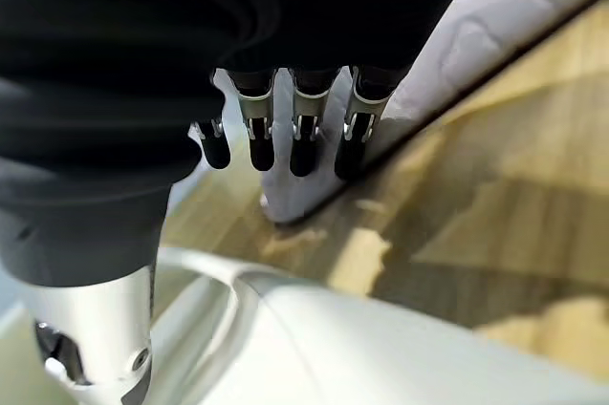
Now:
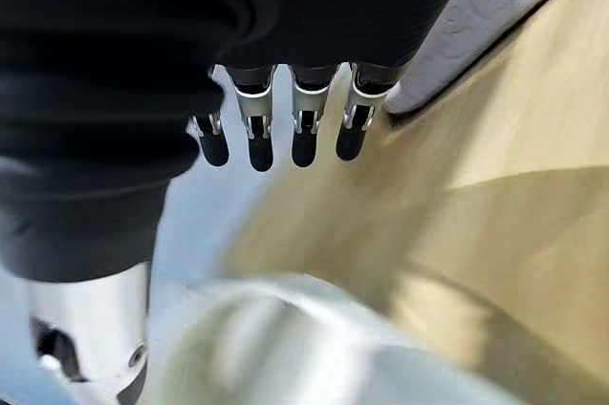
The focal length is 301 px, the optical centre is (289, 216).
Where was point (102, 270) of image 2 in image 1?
on the gripper
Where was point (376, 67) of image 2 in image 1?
on the gripper
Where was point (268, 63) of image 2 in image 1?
on the gripper
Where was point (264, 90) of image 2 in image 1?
on the gripper
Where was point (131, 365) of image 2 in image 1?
on the gripper
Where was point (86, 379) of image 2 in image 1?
on the gripper
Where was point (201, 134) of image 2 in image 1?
on the gripper
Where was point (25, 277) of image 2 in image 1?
on the gripper
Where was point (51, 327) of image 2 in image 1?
on the gripper
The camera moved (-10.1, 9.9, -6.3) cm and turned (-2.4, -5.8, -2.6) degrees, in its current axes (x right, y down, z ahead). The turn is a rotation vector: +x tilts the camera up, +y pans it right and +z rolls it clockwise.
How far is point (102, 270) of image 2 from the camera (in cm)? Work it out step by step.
Match in image 1: it moves with the camera, so can't triangulate
Estimated depth: about 5.8 cm
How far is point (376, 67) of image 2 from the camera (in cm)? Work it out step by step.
Match in image 1: it moves with the camera, so can't triangulate
Estimated depth: about 9.5 cm
